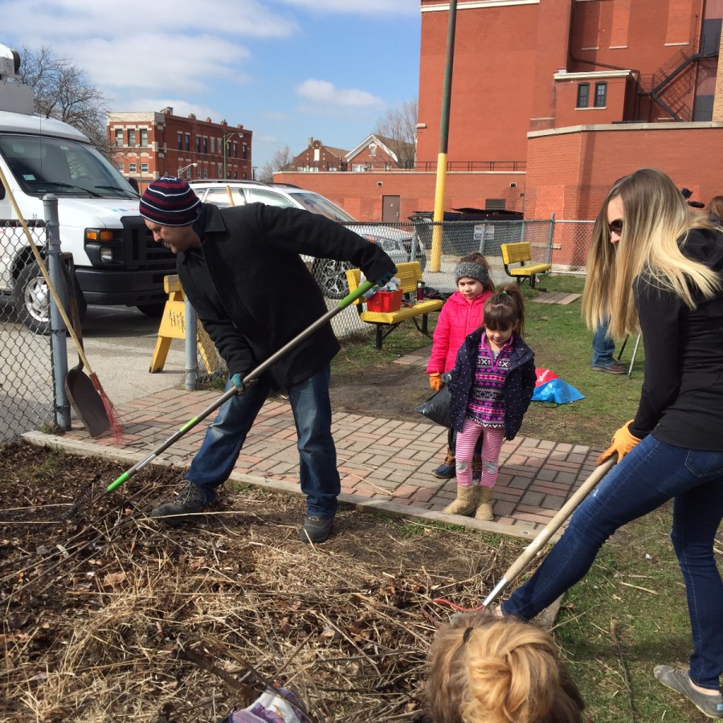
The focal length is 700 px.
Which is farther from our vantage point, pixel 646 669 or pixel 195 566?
pixel 195 566

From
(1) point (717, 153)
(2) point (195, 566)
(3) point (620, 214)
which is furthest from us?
(1) point (717, 153)

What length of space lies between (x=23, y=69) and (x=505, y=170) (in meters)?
25.4

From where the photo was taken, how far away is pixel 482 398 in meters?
4.05

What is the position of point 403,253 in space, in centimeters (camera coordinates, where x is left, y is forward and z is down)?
(-72, 1191, -183)

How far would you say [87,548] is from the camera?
3.47 m

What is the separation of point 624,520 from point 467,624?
1.07 m

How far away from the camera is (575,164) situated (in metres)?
22.9

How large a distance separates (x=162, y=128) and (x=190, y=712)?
75324mm

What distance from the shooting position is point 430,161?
42.9 meters

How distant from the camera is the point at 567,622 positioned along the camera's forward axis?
120 inches

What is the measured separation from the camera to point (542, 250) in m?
20.8

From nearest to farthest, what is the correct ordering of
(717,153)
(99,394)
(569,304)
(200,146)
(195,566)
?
(195,566) < (99,394) < (569,304) < (717,153) < (200,146)

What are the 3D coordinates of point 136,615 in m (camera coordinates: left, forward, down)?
(0.93, 2.92, 1.06)

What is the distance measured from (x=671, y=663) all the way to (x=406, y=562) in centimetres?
125

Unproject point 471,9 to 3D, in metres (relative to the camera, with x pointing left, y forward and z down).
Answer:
(-6.43, 40.88, -20.52)

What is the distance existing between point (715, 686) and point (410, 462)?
2.66 meters

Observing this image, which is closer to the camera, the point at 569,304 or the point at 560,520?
the point at 560,520

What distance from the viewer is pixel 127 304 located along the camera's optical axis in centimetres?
870

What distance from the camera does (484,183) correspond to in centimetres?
3931

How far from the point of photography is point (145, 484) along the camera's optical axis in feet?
13.9

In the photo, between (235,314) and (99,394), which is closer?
(235,314)

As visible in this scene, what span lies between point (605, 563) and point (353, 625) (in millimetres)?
1451
